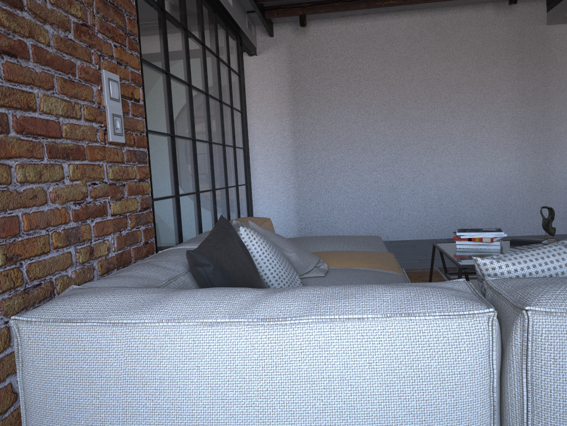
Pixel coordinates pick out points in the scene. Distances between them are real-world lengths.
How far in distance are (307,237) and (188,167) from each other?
3.64 ft

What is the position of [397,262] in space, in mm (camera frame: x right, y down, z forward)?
(670, 273, 2890)

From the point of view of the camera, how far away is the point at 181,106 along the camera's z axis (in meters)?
3.25

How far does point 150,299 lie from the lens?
1.12 m

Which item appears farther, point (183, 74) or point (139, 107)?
point (183, 74)

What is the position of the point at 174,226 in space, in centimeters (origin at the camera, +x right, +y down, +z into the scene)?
(-67, 6, 301)

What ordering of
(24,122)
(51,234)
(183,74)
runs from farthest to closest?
(183,74) → (51,234) → (24,122)

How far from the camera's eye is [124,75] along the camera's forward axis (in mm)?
1948

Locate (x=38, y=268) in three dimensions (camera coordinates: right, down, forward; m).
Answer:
(-0.68, 0.15, 1.36)

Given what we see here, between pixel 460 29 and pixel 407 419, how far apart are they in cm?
575

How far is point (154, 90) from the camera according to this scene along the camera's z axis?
279 cm

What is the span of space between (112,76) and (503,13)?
5.30 metres

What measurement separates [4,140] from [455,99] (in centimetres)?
548

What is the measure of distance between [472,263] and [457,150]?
3.69 meters

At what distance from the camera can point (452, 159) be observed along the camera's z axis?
232 inches

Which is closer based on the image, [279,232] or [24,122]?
[24,122]

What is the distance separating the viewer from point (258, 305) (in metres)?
1.06

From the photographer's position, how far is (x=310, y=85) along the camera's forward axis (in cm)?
602

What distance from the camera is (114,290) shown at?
1156 mm

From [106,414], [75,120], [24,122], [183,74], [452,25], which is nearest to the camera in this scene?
[106,414]

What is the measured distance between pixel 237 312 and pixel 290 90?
17.4ft

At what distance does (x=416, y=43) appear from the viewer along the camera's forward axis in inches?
229

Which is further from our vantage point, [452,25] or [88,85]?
[452,25]
